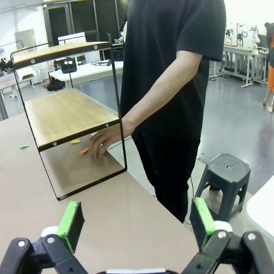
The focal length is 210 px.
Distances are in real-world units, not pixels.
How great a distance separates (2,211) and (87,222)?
0.819ft

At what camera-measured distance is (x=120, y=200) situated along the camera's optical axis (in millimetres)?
476

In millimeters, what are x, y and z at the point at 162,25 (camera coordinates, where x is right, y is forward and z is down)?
(74, 505, -305)

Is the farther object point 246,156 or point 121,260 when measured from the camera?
point 246,156

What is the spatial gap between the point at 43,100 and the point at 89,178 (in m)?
0.348

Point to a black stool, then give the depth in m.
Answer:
(223, 172), 1.140 m

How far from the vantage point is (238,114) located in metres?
2.608

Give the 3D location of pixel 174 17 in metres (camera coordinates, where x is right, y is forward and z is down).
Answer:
(0.103, 0.474, -0.315)

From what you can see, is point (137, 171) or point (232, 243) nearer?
point (232, 243)

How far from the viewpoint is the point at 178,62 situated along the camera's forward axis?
48.4 centimetres

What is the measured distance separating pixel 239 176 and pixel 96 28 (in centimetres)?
704.6

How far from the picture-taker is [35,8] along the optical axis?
182.66 inches

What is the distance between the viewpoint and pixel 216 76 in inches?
168.80

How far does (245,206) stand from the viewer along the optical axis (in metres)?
1.255

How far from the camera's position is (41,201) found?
0.478 metres

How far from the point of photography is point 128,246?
0.364 metres

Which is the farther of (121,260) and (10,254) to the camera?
(121,260)

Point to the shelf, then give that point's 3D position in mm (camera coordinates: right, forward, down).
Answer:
(65,111), at (-203, 563, -74)

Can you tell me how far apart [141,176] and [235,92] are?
8.782ft
